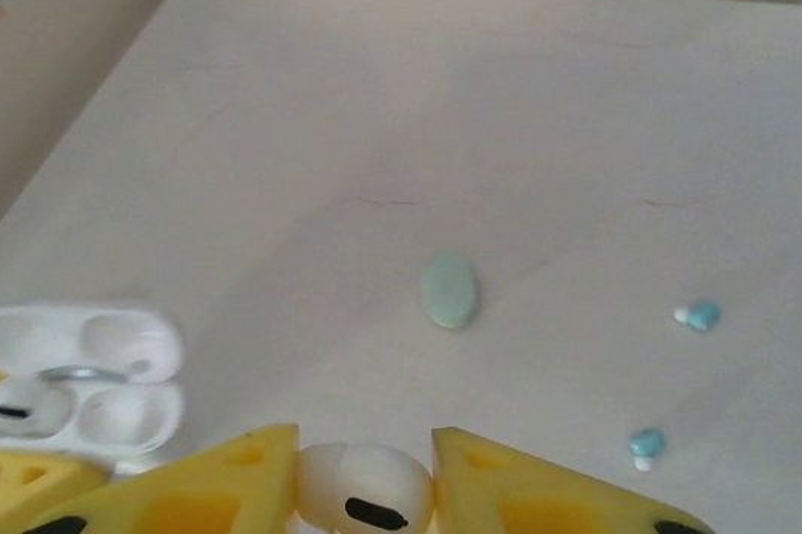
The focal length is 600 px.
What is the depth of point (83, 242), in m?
0.631
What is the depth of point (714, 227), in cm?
44.6
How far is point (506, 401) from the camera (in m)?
0.429
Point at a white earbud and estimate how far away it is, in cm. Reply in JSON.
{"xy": [366, 493], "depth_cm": 8.1}
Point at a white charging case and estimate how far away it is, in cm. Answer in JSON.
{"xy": [108, 418], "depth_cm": 16.5}
